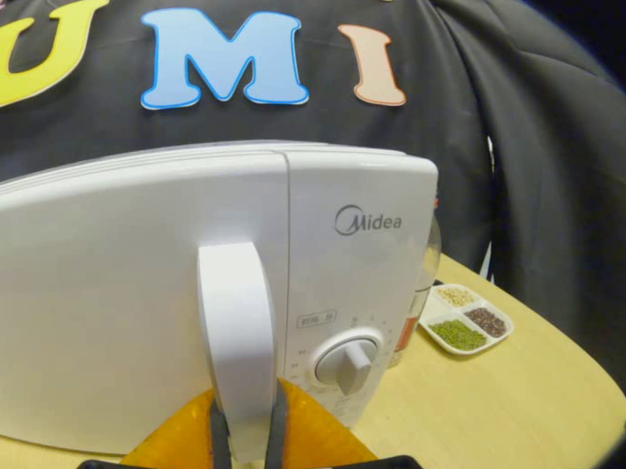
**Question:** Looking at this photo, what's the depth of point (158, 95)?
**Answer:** 0.472 m

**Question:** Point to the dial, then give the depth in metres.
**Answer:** (350, 364), 0.136 m

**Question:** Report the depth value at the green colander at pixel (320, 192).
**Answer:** green colander not visible

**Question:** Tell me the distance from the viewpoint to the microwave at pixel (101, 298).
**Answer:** 0.092 m

